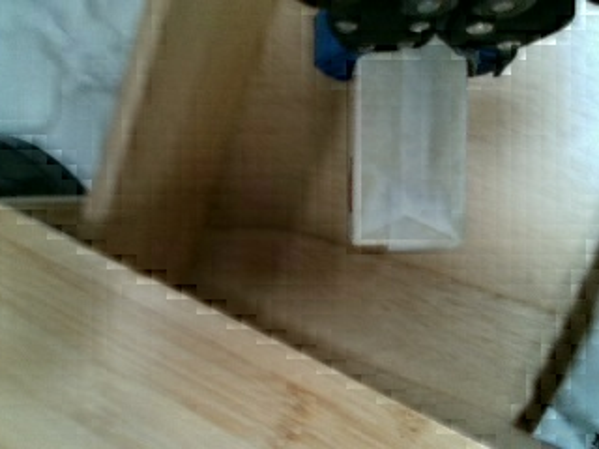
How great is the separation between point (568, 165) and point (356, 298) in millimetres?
101

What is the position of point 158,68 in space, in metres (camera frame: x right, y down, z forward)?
(-0.046, -0.051, 0.187)

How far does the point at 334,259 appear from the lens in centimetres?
25.7

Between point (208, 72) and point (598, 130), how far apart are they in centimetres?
15.2

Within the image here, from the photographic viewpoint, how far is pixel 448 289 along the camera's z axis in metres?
0.25

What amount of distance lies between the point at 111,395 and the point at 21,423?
1.54 inches

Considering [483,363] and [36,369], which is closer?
[36,369]

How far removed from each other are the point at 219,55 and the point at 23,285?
0.11m

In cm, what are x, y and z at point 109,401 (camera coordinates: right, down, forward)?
(-6.1, 5.7, 18.6)

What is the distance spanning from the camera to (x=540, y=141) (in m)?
0.23

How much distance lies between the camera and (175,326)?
175 mm

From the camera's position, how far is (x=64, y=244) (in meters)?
0.18

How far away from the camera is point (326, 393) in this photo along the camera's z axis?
0.17m

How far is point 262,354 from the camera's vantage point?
169 millimetres

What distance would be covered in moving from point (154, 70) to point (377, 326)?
14.2 cm

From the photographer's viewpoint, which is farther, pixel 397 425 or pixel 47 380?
pixel 47 380

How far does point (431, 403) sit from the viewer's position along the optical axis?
0.819 feet

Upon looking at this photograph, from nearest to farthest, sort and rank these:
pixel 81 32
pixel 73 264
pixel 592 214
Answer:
1. pixel 73 264
2. pixel 592 214
3. pixel 81 32

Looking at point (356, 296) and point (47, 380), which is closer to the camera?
point (47, 380)

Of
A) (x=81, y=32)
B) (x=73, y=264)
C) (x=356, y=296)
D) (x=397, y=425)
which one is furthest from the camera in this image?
(x=81, y=32)

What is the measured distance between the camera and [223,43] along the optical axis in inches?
8.68

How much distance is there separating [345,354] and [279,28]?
0.15 m

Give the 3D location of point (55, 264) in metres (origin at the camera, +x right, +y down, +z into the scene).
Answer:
(-0.078, 0.013, 0.184)
